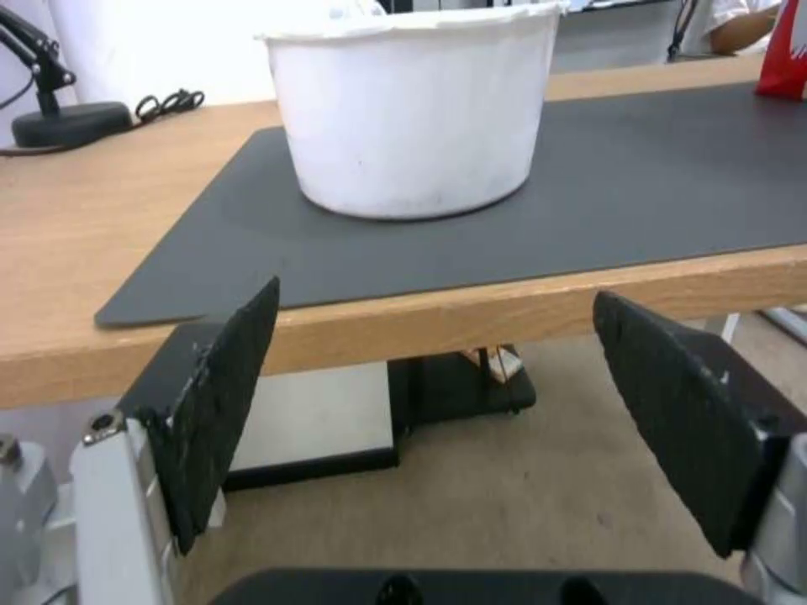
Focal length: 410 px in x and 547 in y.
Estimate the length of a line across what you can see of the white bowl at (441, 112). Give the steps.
True span ≈ 17.7 cm
Edges: (285, 126), (541, 104)
Span in pixels = √((541 − 285)² + (126 − 104)²) = 257 px
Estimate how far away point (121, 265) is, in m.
0.271
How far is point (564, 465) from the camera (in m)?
1.114
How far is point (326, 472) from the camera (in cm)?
114.1
